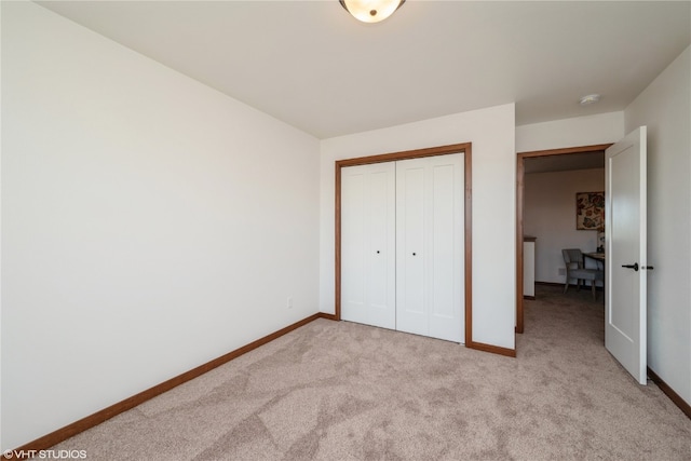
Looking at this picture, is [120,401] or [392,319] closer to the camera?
[120,401]

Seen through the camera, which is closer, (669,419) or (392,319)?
(669,419)

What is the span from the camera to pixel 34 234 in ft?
4.89

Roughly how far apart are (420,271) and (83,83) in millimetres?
3171

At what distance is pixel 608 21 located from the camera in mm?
1583

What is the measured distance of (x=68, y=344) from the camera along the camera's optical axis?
1613mm

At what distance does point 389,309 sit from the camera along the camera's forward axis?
3328 millimetres

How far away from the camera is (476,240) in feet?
9.16

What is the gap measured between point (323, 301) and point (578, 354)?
9.12 feet

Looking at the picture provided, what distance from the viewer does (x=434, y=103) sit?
2.64 meters

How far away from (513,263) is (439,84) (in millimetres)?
1796

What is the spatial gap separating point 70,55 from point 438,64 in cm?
236

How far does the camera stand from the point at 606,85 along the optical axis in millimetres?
2311

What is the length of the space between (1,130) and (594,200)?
776cm

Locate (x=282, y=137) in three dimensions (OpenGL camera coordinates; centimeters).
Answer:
(-72, 106, -312)

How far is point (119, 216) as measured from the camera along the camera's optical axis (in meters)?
1.82

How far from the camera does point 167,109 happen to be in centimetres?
208

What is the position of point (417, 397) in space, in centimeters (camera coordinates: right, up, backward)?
(52, -120, -197)

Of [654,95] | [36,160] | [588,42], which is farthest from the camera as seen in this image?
[654,95]

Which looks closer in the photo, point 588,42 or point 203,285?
point 588,42

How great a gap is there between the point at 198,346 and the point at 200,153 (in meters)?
1.61

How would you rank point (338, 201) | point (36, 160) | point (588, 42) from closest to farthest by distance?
1. point (36, 160)
2. point (588, 42)
3. point (338, 201)

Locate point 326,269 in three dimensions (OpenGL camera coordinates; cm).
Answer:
(-26, -53, -375)
